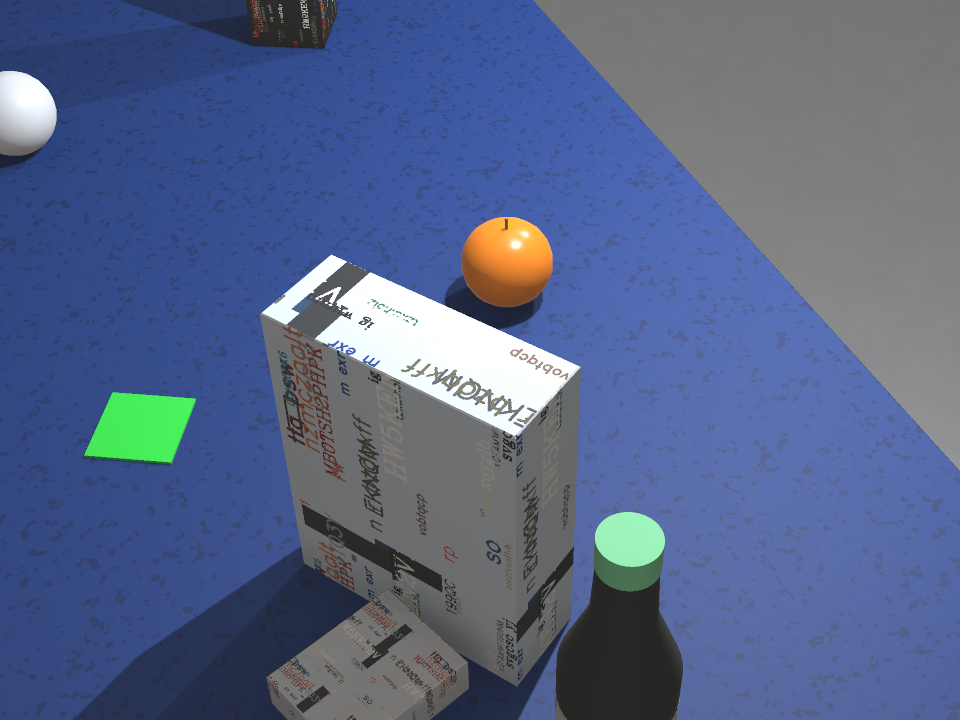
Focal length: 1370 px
[request] Given the tile at pixel (140, 428) and the box at pixel (372, 669), return the one farther from the camera.
[reply] the tile
[request] Given the bottle at pixel (621, 633) and the spot at pixel (460, 527), return the one farther from the camera.
[reply] the spot at pixel (460, 527)
[request] Given the spot at pixel (825, 24) and the spot at pixel (438, 680), return the one farther from the camera.
[reply] the spot at pixel (825, 24)
[request] Given the spot at pixel (454, 484) and the spot at pixel (561, 629), return the one farther from the camera.
[reply] the spot at pixel (561, 629)
[request] Given the spot at pixel (657, 661) and the spot at pixel (529, 297), return the one farther from the camera.
[reply] the spot at pixel (529, 297)
[request] how far is it the box at pixel (372, 669) to the bottle at pixel (621, 633)
[reply] 0.219 m
